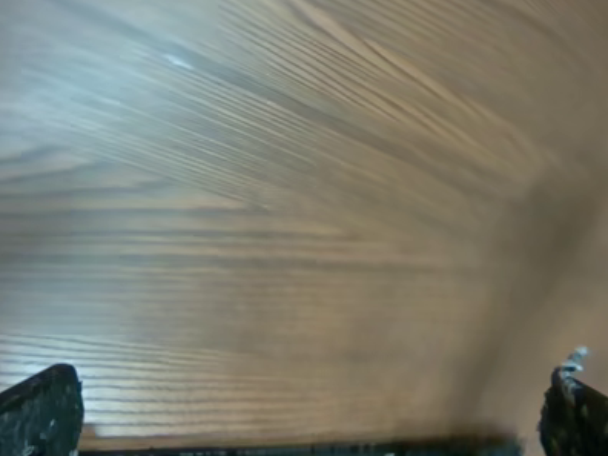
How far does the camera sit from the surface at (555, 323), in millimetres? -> Its depth is about 674mm.
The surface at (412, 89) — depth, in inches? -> That's 18.0in.
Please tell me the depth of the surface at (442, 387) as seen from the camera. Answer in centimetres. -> Estimated at 57.2cm.
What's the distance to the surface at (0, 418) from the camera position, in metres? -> Looks like 0.073m.
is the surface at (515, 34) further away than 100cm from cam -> No
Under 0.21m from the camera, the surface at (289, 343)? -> No
